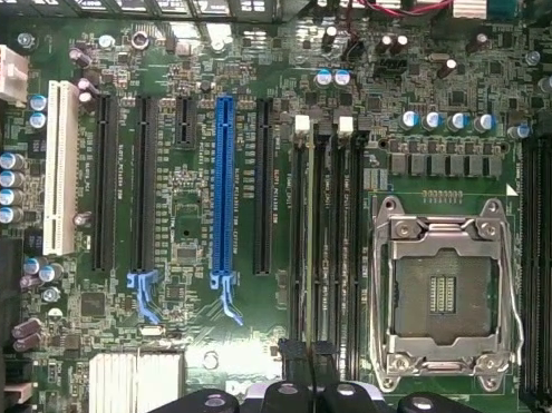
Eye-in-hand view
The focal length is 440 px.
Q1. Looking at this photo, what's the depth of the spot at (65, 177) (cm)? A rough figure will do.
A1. 22

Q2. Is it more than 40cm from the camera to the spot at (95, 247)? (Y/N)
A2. N

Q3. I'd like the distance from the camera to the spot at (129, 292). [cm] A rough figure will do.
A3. 23

